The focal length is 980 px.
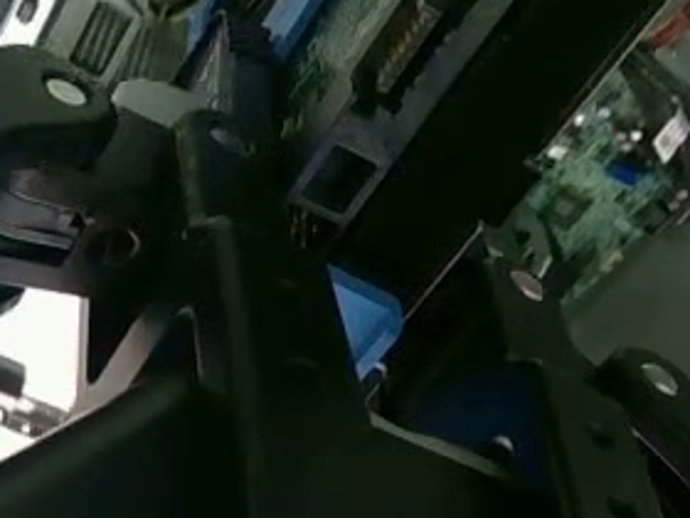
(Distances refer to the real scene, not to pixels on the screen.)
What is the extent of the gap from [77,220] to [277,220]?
0.074ft

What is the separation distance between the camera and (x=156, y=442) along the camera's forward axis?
7.7cm

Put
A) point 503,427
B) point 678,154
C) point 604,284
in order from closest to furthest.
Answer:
1. point 503,427
2. point 678,154
3. point 604,284

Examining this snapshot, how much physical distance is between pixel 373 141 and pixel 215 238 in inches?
1.12

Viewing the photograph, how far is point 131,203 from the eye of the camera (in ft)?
0.360

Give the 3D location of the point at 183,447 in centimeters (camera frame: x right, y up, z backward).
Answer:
(-1.3, -1.5, -7.8)

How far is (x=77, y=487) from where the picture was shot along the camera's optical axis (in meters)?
0.071

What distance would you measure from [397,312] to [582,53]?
0.039 m

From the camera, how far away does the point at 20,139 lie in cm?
9.4

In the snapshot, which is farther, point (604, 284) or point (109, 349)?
point (604, 284)

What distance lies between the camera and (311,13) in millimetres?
140

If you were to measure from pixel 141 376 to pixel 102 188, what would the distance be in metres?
0.023

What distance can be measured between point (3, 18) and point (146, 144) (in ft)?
0.704

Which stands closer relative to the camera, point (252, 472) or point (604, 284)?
point (252, 472)

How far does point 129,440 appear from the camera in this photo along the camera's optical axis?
0.076 m

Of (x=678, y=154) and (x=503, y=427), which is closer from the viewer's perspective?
(x=503, y=427)

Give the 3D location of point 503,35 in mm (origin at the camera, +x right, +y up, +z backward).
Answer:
(17, 24, -104)

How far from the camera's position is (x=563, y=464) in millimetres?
91

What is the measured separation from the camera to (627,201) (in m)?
0.536

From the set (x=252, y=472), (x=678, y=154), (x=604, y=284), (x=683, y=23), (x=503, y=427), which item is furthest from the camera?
(x=604, y=284)

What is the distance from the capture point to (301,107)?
0.413 feet

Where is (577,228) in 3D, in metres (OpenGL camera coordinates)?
(0.126, 0.018, -0.546)

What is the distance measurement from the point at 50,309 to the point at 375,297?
294 mm
